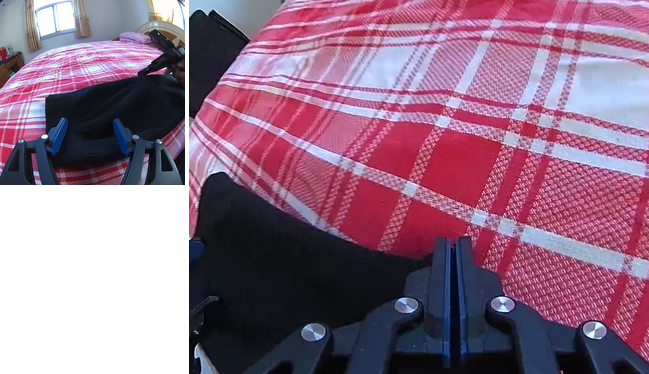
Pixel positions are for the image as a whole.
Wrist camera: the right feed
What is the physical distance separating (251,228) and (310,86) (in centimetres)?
14.8

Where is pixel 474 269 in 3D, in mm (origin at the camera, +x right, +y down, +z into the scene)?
(18, 28, 96)

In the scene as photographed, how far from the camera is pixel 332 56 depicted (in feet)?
0.89

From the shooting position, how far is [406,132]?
17.0 cm

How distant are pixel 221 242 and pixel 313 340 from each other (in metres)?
0.19

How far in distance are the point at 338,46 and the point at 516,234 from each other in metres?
0.26

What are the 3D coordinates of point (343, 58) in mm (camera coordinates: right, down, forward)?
(-73, -118, 256)

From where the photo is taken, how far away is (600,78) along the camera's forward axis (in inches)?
4.88

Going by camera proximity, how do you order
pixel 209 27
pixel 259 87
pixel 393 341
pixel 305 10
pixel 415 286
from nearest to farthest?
pixel 393 341 → pixel 415 286 → pixel 259 87 → pixel 305 10 → pixel 209 27

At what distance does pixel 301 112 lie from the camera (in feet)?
0.82

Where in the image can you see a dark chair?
(196,60)

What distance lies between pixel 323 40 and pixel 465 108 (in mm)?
232

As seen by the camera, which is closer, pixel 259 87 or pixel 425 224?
pixel 425 224

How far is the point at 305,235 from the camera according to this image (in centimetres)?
16.2

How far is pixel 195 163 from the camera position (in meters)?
0.33

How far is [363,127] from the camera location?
0.635ft

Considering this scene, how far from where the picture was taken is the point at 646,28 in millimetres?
117

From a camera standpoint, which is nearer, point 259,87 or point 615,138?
point 615,138
